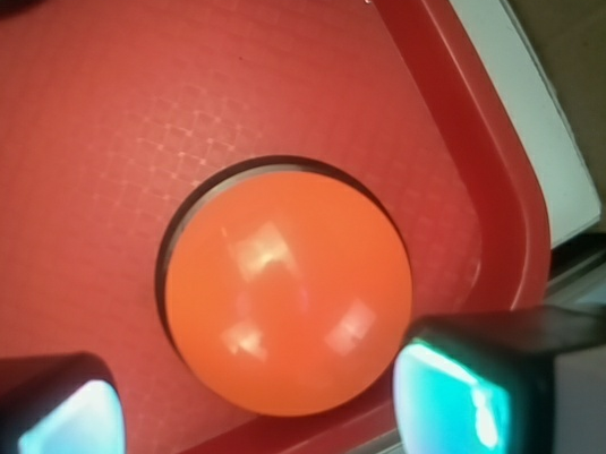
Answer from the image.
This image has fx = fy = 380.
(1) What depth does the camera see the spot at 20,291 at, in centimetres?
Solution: 12.3 cm
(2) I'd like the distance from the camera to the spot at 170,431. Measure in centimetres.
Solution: 13.0 cm
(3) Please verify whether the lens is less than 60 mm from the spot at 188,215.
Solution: no
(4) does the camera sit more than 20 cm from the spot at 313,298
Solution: no
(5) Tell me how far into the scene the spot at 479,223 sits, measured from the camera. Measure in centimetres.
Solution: 14.9 cm
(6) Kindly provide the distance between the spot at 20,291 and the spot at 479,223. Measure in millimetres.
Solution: 175 mm
